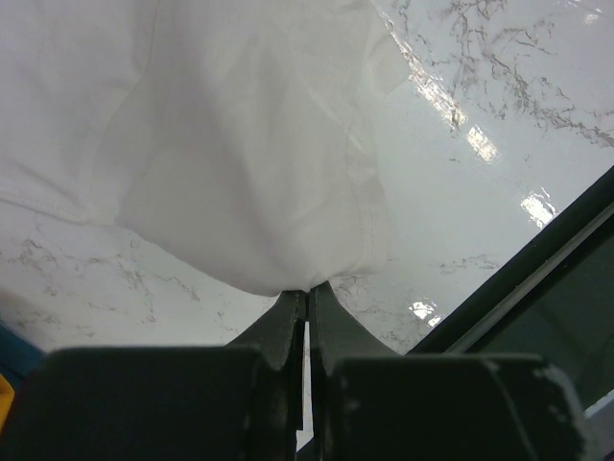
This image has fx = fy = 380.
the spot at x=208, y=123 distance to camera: 19.3 cm
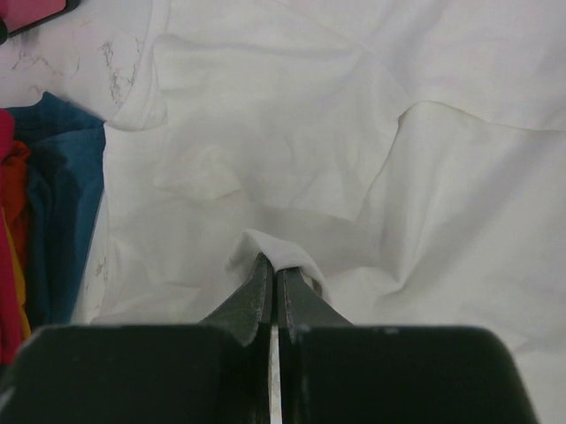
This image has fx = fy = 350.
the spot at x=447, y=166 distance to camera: 18.9 cm
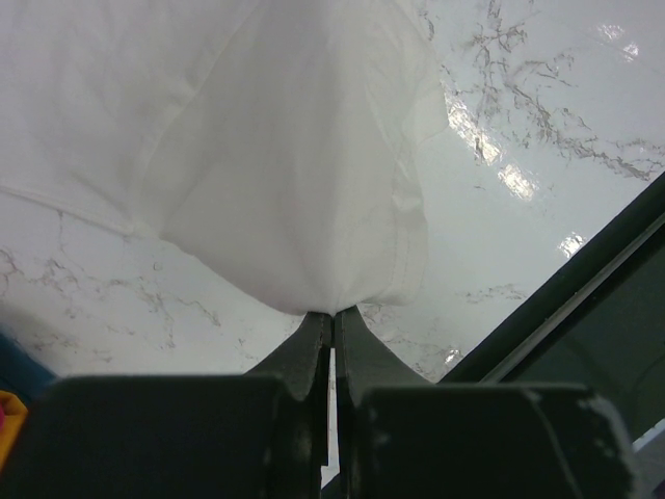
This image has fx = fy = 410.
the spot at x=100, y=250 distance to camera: 22.6 cm
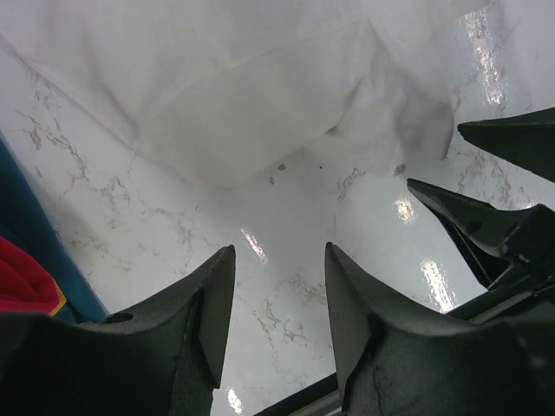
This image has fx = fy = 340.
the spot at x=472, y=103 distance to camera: 23.9 cm
